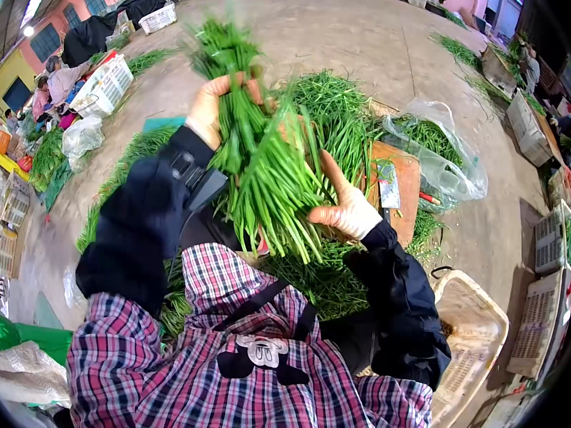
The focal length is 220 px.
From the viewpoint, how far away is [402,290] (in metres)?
0.26

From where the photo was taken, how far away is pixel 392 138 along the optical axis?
2.971ft

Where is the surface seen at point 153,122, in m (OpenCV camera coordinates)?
(-0.847, -0.587, 1.135)

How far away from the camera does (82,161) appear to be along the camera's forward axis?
108.3 cm

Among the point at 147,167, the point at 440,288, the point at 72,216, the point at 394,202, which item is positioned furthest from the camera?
the point at 72,216

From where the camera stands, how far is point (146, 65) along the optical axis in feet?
4.91

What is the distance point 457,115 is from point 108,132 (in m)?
2.75

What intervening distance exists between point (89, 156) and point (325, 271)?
177.6cm

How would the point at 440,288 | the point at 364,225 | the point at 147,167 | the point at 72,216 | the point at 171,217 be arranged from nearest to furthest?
the point at 147,167, the point at 171,217, the point at 364,225, the point at 440,288, the point at 72,216

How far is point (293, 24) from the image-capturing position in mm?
1658

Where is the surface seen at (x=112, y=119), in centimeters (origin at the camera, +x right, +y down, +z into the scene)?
(-141.5, -76.8, 125.5)

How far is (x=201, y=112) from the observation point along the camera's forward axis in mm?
246

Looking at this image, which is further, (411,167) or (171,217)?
(411,167)

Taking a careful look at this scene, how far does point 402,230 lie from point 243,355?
22.06 inches

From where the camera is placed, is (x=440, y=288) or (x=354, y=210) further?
(x=440, y=288)

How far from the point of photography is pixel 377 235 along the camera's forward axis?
0.30 meters

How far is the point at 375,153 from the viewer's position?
0.70 meters

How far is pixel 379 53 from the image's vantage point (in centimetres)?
144.3

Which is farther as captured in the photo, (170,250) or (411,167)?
(411,167)

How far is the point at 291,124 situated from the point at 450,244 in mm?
919

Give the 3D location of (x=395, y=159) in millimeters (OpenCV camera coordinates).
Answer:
(392, -187, 687)

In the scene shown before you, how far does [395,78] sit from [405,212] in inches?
51.98

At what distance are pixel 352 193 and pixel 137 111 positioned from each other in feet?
5.96
